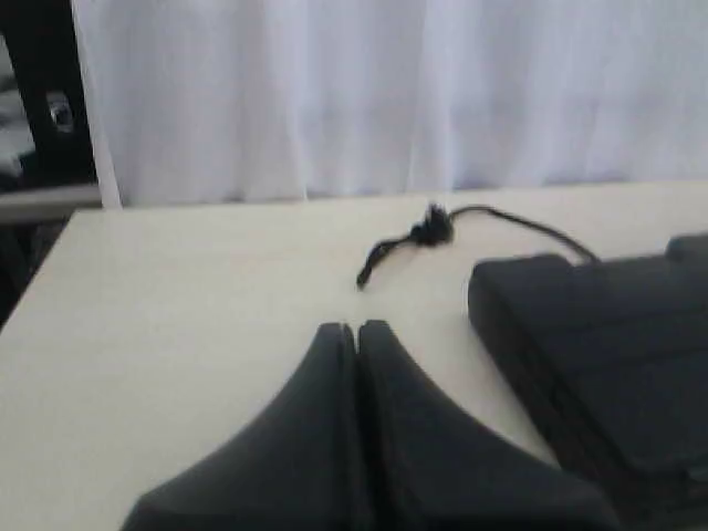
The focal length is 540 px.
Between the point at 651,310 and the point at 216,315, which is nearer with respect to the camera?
the point at 651,310

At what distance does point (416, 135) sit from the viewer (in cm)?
66.8

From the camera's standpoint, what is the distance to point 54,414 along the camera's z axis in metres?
0.373

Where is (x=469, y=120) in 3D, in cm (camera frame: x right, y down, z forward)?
(14.6, -15.1, 68.0)

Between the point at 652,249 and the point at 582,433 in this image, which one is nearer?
the point at 582,433

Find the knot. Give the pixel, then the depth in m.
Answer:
(429, 229), 0.592 m

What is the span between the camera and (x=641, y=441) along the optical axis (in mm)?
292

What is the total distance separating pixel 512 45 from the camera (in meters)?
0.642

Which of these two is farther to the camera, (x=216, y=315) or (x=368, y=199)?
(x=368, y=199)

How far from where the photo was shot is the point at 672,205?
69.0 centimetres

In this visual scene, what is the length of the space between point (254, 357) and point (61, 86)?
0.521 m

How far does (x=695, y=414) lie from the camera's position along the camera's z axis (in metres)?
0.311

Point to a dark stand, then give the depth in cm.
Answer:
(45, 101), 73.3 cm

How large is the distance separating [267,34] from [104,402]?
39.2cm

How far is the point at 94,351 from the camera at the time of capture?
0.430m

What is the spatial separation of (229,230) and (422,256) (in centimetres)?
21.8

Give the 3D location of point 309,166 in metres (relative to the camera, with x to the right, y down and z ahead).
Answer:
(-0.053, -0.091, 0.668)

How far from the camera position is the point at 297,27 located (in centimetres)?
58.3

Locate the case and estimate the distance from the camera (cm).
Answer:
(597, 343), 35.5 cm

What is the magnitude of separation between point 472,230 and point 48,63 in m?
0.580
